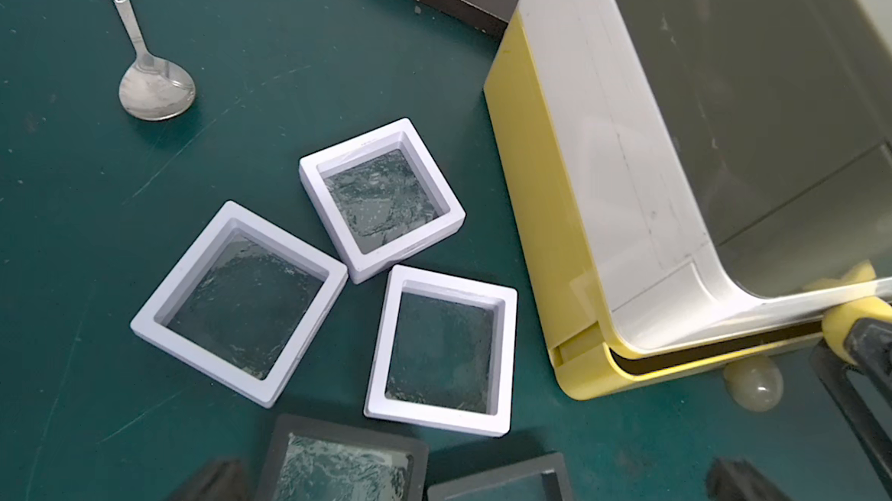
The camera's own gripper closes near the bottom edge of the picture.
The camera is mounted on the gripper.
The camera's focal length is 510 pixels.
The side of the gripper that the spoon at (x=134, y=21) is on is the left.
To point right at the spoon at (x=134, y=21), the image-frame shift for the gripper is up.
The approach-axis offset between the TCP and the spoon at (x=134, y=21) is 24.5 cm.
